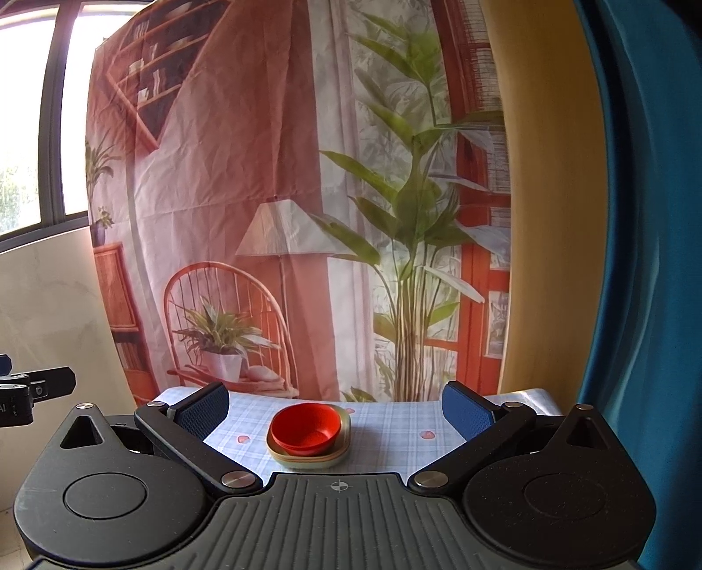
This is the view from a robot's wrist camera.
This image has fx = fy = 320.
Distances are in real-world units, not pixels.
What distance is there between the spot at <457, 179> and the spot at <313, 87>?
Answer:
Somewhere around 36.0 cm.
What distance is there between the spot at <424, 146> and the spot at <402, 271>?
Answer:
Somewhere around 26.2 cm.
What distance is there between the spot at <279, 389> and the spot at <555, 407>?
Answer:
Somewhere around 68.8 cm.
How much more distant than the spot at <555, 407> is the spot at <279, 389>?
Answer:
Close to 30.1 cm.
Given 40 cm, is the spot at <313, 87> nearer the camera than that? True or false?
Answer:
false
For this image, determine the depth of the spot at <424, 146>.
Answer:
The depth is 57.6 cm.
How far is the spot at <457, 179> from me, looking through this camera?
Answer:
Somewhere near 58.0 cm.
